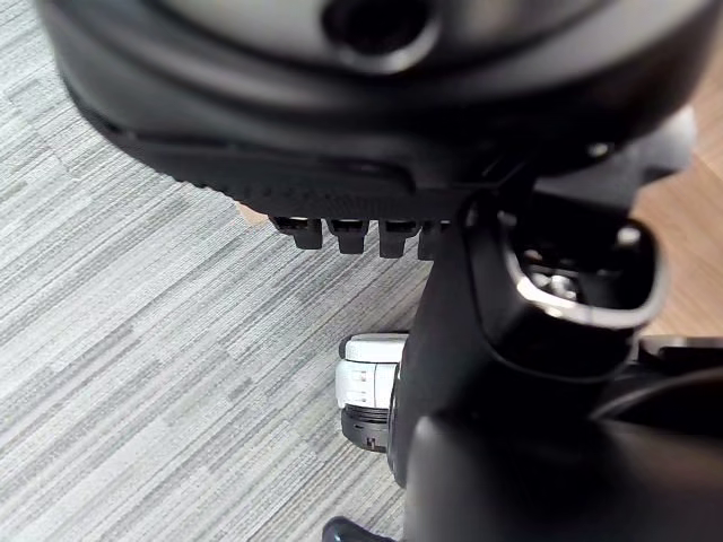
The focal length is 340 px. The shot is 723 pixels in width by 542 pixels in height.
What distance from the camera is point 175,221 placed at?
0.608 meters

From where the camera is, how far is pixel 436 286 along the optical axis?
70 mm

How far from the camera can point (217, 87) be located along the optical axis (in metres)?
0.043

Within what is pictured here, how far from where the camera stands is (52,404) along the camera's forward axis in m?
0.533

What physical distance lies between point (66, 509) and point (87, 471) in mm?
63

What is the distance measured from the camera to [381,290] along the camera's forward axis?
2.073 feet

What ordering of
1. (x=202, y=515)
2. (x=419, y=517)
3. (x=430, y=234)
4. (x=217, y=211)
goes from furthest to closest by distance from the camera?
(x=217, y=211) > (x=202, y=515) > (x=430, y=234) > (x=419, y=517)

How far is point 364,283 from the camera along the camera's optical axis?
2.068ft

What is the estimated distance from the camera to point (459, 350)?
6.0cm

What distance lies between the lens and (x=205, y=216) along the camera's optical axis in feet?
2.020

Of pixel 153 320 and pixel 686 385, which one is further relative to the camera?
pixel 153 320

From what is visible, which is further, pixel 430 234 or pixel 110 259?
pixel 110 259

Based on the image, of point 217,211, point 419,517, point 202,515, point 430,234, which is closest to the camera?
point 419,517

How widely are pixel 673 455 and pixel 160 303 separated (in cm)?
67.3

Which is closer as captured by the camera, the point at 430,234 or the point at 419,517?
the point at 419,517

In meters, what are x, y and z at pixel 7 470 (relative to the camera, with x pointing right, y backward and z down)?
(-0.572, -0.506, 0.282)

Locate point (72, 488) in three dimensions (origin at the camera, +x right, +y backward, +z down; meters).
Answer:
(-0.468, -0.516, 0.309)

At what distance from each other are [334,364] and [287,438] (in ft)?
0.472

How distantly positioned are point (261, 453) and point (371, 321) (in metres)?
0.285

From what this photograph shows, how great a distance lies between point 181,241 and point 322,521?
53.5 centimetres

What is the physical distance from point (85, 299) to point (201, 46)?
2.310 ft

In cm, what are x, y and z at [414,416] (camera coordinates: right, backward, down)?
(0.9, -7.6, 2.9)

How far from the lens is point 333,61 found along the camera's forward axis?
41mm
